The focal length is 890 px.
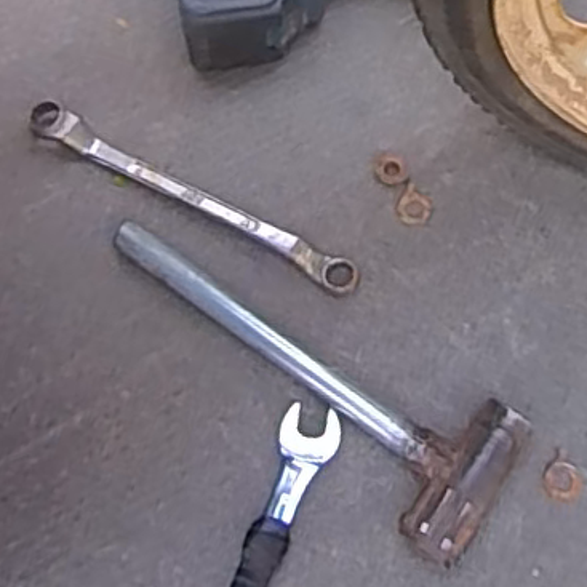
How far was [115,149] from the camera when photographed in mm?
628

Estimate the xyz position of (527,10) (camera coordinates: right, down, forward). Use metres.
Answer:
(0.125, -0.152, 0.455)

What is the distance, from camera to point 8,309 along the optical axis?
0.613m

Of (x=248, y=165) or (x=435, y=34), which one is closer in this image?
(x=435, y=34)

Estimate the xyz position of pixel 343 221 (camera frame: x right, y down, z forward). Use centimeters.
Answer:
(3.5, -5.0, 61.0)

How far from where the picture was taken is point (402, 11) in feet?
2.130

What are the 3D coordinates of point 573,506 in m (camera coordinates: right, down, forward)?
(0.175, 0.131, 0.557)

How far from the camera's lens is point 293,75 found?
2.103ft

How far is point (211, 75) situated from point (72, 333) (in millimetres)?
205

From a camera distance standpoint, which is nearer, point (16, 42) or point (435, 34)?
point (435, 34)

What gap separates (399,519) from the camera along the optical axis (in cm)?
55.0

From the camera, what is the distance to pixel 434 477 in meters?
0.539

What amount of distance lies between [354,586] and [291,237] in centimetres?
21.7

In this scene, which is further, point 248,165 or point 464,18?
point 248,165

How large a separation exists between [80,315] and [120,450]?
0.300 feet

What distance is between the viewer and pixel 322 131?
63.0cm

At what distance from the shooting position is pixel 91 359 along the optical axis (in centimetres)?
60.0

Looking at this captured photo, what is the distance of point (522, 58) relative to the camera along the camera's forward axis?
48.8 cm

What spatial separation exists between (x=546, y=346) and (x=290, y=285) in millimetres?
175

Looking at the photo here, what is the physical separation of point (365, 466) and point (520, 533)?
10.3 cm

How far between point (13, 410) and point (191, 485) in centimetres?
12.3
